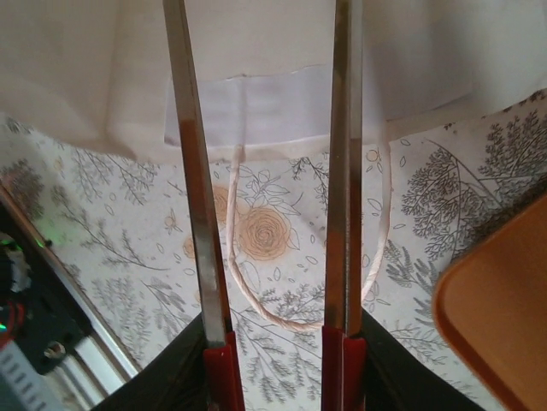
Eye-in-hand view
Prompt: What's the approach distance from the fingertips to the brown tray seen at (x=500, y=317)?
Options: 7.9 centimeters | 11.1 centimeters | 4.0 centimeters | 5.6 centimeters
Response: 7.9 centimeters

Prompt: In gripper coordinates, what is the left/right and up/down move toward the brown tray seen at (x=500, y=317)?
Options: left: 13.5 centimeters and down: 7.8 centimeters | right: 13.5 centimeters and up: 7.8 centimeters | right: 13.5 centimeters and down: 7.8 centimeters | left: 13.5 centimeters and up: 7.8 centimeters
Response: right: 13.5 centimeters and down: 7.8 centimeters

